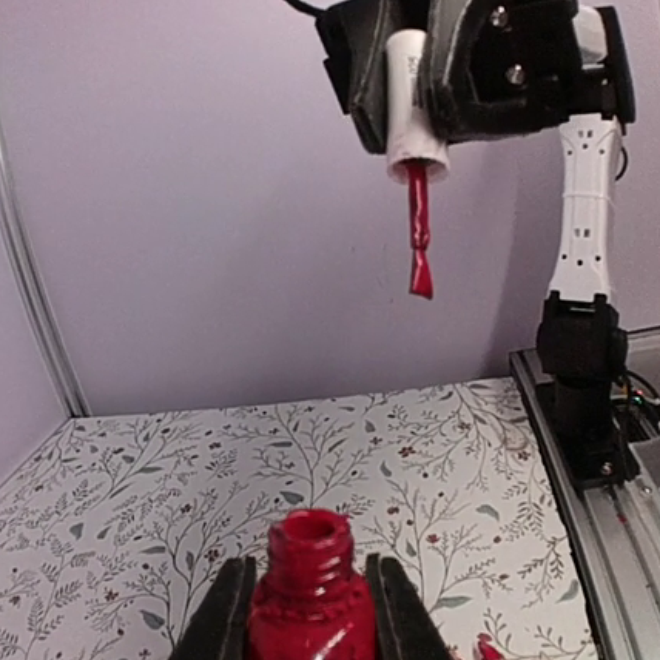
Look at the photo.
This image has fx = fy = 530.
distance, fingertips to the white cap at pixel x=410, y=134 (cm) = 10.2
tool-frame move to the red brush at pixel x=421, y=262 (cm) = 2.7 right, 4.4 up, 5.6 forward
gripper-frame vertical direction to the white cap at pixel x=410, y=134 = up
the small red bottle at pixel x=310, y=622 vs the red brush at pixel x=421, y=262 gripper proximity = small red bottle
